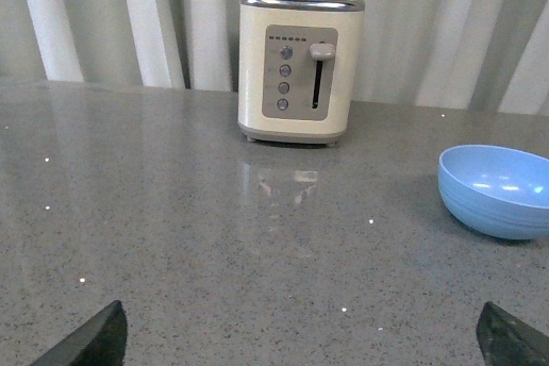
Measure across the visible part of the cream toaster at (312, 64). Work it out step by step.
Physical span ≈ 14.5 cm
Edge pixels: (239, 61), (354, 66)
Apparent span = √((354 − 239)² + (66 − 61)²) = 115 px
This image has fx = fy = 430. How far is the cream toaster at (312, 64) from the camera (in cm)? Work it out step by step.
Distance from the camera = focal length × physical span / apparent span = 430 × 14.5 / 115 = 54.2 cm
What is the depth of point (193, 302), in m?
0.32
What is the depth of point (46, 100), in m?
0.76
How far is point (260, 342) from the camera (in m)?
0.29
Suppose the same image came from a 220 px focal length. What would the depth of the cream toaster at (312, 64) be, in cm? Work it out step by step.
Distance from the camera = focal length × physical span / apparent span = 220 × 14.5 / 115 = 27.7 cm
